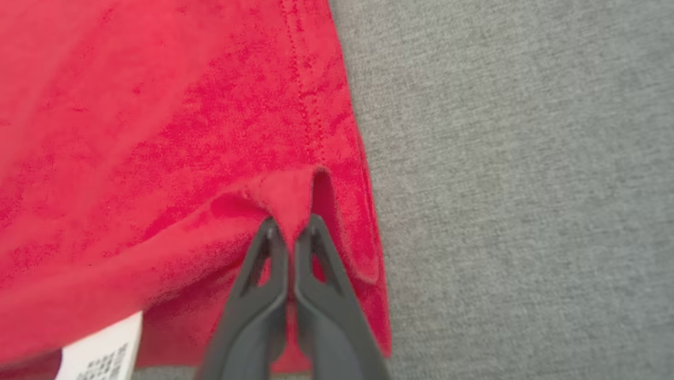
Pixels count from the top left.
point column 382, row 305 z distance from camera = 130 millimetres
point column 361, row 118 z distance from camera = 155 millimetres
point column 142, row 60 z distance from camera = 180 millimetres
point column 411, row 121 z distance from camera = 151 millimetres
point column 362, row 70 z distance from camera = 162 millimetres
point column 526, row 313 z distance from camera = 126 millimetres
